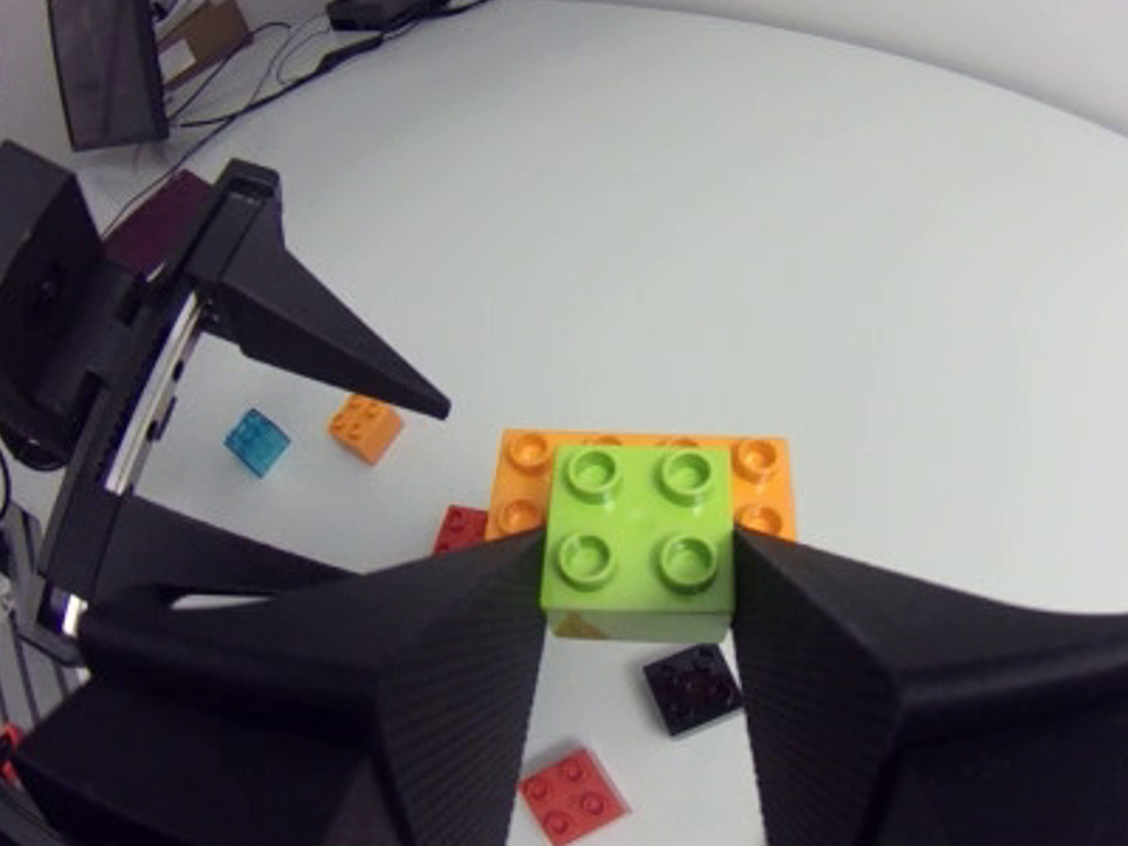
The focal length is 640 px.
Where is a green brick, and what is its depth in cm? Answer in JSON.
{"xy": [635, 579], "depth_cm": 10.3}
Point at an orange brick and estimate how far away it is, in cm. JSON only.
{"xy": [757, 452], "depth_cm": 13.0}
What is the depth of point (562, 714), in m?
0.24
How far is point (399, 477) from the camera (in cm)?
33.1
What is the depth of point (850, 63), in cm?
56.2
